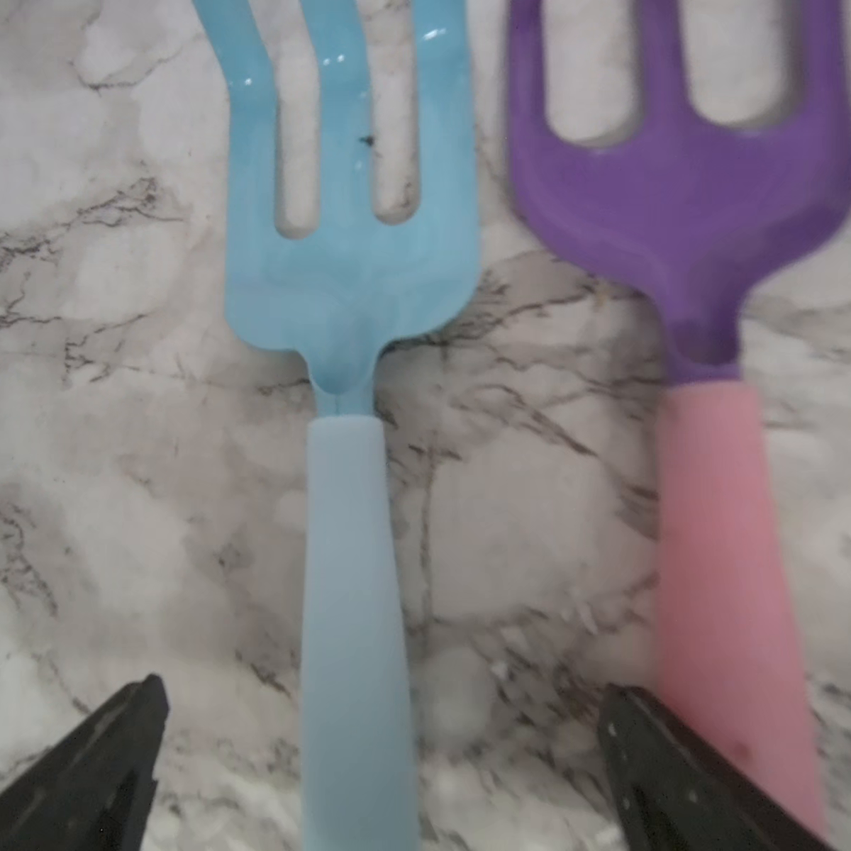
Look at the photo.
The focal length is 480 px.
Question: Reading this image like a line of Arabic text, which would you reach first, the pale blue hand rake or the pink handle?
Answer: the pink handle

Question: Would a rule saying the gripper must be to the right of the pink handle, in the camera's view, be satisfied?
Answer: no

Question: When a scanner sweeps this picture from top to bottom, does it reach the pale blue hand rake later than the pink handle?
Answer: no

